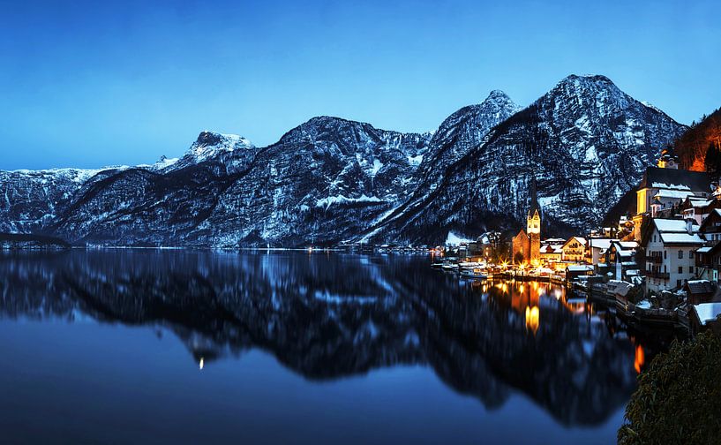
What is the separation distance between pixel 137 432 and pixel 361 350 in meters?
20.7

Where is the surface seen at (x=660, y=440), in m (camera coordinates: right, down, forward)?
(7.35, 5.33, 12.84)

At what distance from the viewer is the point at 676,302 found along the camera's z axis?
48750 millimetres

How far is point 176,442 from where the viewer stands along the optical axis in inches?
882

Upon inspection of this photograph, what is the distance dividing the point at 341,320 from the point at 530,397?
95.1ft

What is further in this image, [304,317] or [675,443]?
[304,317]

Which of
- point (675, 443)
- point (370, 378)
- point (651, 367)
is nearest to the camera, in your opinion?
point (675, 443)

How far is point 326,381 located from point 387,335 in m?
15.5

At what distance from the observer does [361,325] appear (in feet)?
174

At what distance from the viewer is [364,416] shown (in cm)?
2636

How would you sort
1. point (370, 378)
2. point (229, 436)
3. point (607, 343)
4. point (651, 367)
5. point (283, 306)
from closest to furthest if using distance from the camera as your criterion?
point (651, 367)
point (229, 436)
point (370, 378)
point (607, 343)
point (283, 306)

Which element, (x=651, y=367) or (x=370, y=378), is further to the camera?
(x=370, y=378)

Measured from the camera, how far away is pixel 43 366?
35.3m

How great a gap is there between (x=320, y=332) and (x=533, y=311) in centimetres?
2670

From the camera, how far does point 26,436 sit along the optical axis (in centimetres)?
2248

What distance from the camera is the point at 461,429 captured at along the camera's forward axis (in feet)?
80.8

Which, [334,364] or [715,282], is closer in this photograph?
[334,364]

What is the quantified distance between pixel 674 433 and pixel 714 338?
4.09 metres

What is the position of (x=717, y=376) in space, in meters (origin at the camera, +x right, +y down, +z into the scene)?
(8.97, 3.86, 13.16)

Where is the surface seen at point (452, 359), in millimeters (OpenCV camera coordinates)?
(6770, 10123, 38688)

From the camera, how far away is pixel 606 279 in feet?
252

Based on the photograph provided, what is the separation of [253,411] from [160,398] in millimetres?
5951

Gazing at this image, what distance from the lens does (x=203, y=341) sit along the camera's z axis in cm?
4544
